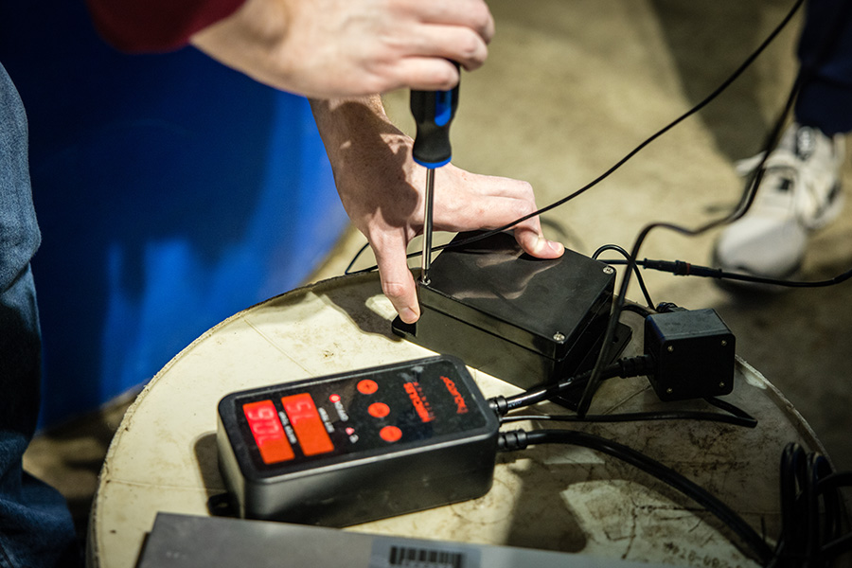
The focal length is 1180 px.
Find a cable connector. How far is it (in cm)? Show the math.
Location: (683, 268)
Edges: (641, 262), (723, 274)
Apparent size = sqrt((723 - 641)^2 + (274 - 262)^2) = 83 px
Physical size ≈ 5.2 cm
Depth = focal length * physical size / apparent size = 1180 * 5.2 / 83 = 73.9 cm
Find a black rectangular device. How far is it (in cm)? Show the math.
Location: (359, 443)
Edges: (219, 460), (497, 428)
Apparent size = sqrt((497 - 219)^2 + (460 - 428)^2) = 280 px
Physical size ≈ 14.7 cm
Depth = focal length * physical size / apparent size = 1180 * 14.7 / 280 = 62.0 cm
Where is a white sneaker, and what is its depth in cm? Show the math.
Location: (785, 205)
Edges: (743, 272), (826, 137)
Apparent size = sqrt((826 - 743)^2 + (272 - 137)^2) = 158 px
Physical size ≈ 18.2 cm
Depth = focal length * physical size / apparent size = 1180 * 18.2 / 158 = 135.9 cm
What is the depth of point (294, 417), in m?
0.62
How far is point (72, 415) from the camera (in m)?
1.10
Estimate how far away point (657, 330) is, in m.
0.68
